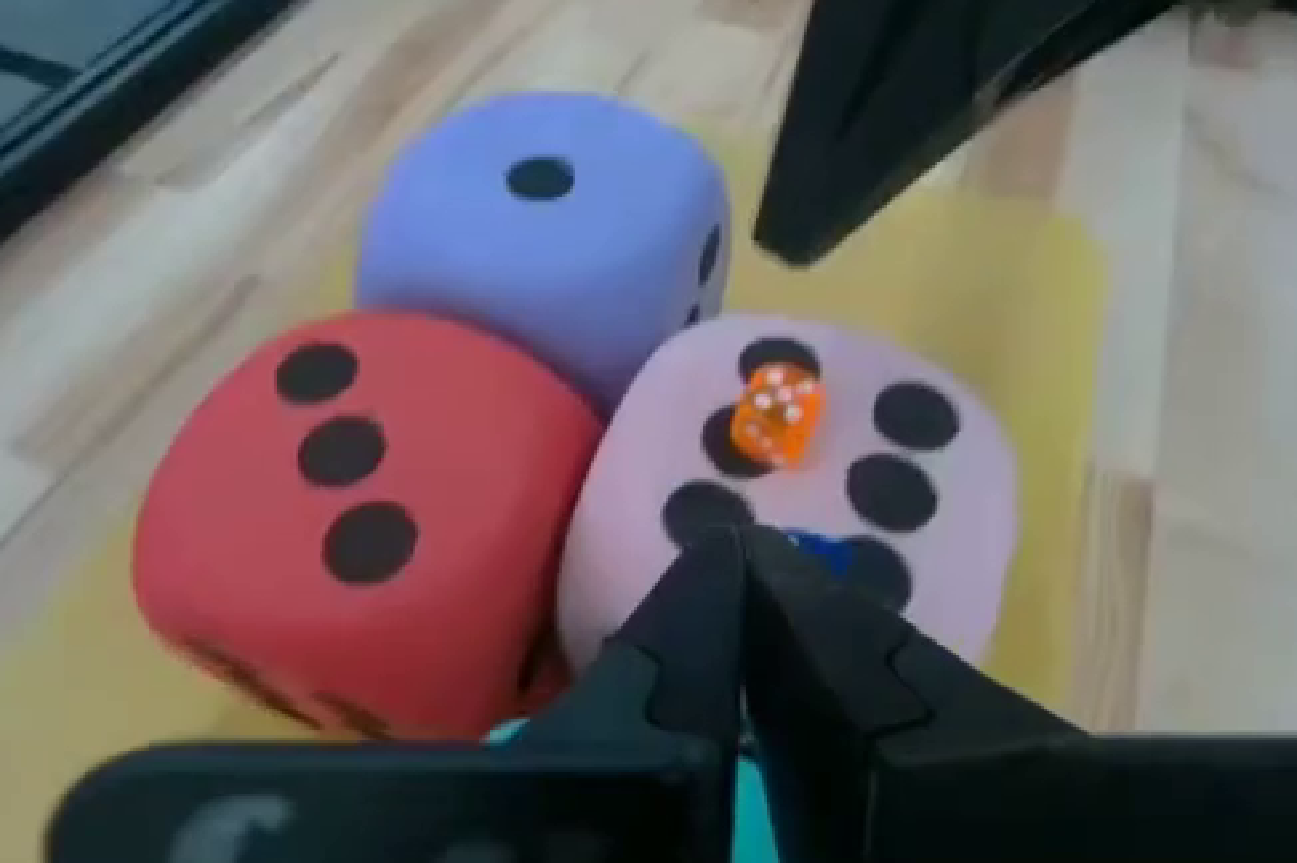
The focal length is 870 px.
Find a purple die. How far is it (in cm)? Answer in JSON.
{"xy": [544, 227], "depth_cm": 20.3}
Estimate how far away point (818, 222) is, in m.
0.13
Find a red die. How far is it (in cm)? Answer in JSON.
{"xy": [355, 515], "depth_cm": 15.7}
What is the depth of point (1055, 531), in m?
0.25
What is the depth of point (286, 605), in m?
0.15
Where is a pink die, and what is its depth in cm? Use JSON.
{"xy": [893, 502], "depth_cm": 16.0}
